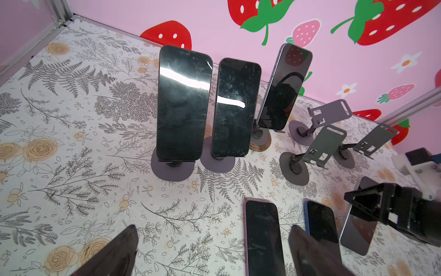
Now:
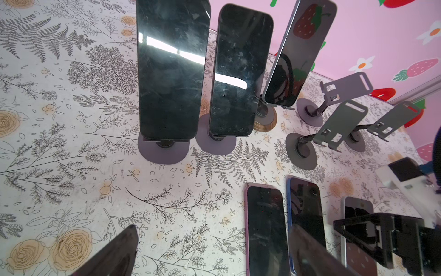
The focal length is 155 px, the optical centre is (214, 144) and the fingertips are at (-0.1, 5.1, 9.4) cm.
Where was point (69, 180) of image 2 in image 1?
[95, 196]
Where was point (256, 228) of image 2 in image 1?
[254, 238]
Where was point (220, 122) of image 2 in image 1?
[221, 145]
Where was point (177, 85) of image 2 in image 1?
[187, 118]
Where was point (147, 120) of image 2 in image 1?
[162, 146]
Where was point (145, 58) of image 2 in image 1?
[163, 100]
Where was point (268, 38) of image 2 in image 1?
[257, 80]
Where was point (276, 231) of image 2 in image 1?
[272, 241]
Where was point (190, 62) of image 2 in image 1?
[197, 101]
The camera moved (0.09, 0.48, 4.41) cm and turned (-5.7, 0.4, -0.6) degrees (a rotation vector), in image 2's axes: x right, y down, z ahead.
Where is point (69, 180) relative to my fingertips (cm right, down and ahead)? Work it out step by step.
Match in image 1: (95, 196)
Lens distortion: small
Without the rotation = (95, 196) rotated by (5.7, -0.4, 0.6) degrees = (96, 178)
Disparity in x = 96 - 69 = 27 px
Pixels from centre = 96 - 214 = -118 px
Depth = (focal length · move right - pixels from centre · move ahead) / disparity = (155 · 0.09 - (-118) · 4.41) / 27 = (13.95 - (-520.38)) / 27 = 534.33 / 27 = 19.8 cm
Right of the camera ≈ -18.5 cm
Down from the camera ≈ 4.3 cm
Offset = (right, down, depth) - fingertips = (-18.5, 4.3, 19.8) - (-0.1, 5.1, 9.4) = (-18.4, -0.8, 10.4) cm
Between the fingers? no
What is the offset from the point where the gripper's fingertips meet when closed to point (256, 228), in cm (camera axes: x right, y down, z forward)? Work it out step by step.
Match in image 1: (254, 238)
Lens distortion: small
Without the rotation = (254, 238) rotated by (5.7, -0.4, 0.6) degrees = (250, 218)
Disparity in y = 218 - 228 = -10 px
Pixels from centre = 218 - 144 = 74 px
Depth = (focal length · move down - pixels from centre · move ahead) / disparity = (155 · 0.48 - 74 · 4.41) / (-10) = (74.4 - 326.34) / (-10) = -251.94 / (-10) = 25.2 cm
Right of the camera ≈ 6.9 cm
Down from the camera ≈ 12.7 cm
Offset = (right, down, depth) - fingertips = (6.9, 12.7, 25.2) - (-0.1, 5.1, 9.4) = (7.0, 7.6, 15.8) cm
Between the fingers? no
